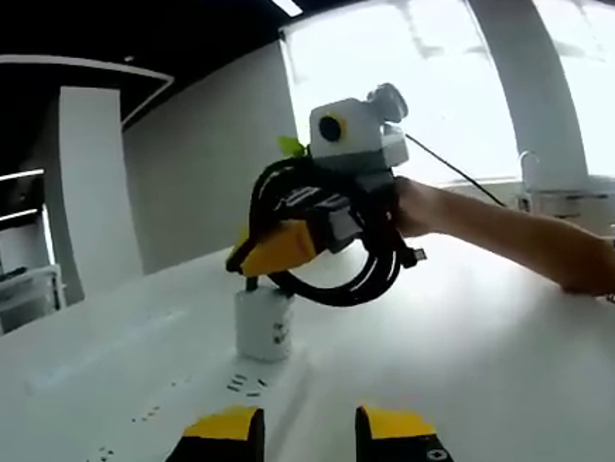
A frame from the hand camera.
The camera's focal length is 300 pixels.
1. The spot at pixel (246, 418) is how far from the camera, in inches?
3.4 inches
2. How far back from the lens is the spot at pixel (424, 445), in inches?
2.6 inches
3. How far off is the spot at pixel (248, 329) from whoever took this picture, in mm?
191 millimeters
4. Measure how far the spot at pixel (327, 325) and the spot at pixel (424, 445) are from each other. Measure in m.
0.253 meters
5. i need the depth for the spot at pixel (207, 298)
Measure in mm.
514 millimeters
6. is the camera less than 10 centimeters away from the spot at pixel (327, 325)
no
